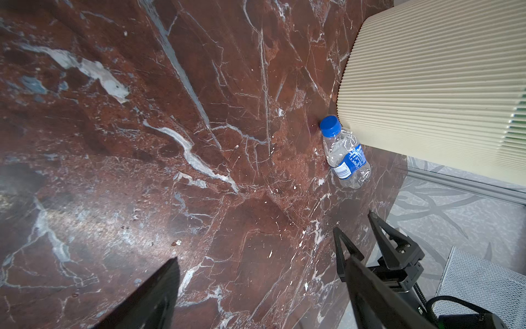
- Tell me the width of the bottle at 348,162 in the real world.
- Best guess: 0.064 m.
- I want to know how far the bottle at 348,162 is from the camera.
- Depth: 0.333 m.
